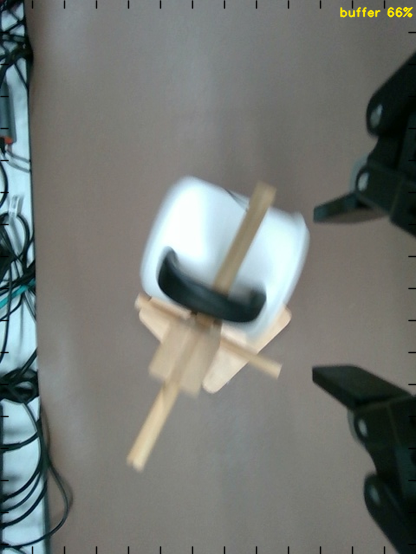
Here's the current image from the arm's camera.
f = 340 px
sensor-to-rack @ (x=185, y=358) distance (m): 0.15
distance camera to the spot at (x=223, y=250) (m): 0.21
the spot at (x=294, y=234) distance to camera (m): 0.21
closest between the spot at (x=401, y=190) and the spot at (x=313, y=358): spot at (x=401, y=190)
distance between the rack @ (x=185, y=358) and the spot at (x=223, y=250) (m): 0.08
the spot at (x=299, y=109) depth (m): 0.50
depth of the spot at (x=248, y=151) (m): 0.50
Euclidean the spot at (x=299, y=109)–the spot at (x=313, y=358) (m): 0.37
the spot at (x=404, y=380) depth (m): 0.47
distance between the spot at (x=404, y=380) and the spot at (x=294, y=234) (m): 0.39
